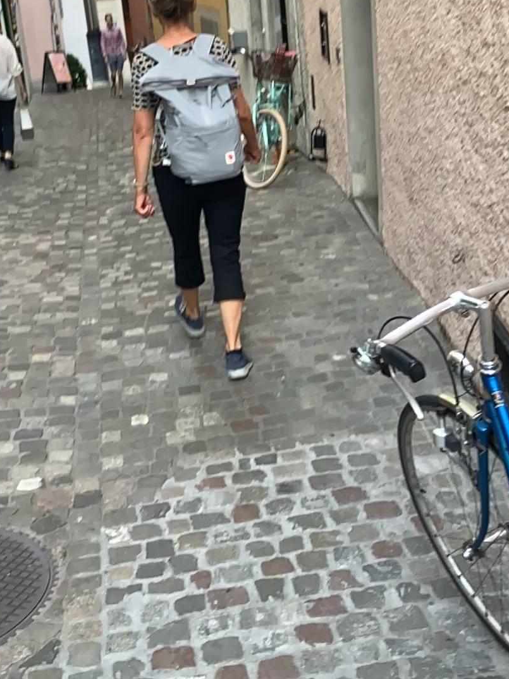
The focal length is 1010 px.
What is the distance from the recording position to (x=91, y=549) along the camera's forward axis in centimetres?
295

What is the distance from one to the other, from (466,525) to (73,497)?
148 centimetres

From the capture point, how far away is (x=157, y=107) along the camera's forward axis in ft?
12.2

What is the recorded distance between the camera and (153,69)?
3.70 m

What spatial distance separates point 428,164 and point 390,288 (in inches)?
39.9

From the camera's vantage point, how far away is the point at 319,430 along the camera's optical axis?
359cm

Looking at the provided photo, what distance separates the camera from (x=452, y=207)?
3708mm

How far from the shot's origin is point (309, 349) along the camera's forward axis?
431 centimetres

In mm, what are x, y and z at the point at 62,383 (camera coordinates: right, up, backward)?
(-783, -175, -4220)

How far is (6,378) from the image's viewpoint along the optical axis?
4295 mm

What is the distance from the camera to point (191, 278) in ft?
13.8

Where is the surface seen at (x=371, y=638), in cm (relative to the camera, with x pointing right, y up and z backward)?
(28, -70, -244)

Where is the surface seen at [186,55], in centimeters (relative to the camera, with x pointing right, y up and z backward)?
(-26, 106, -370)

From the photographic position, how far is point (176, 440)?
3.62 m

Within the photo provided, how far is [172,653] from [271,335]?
7.21 ft
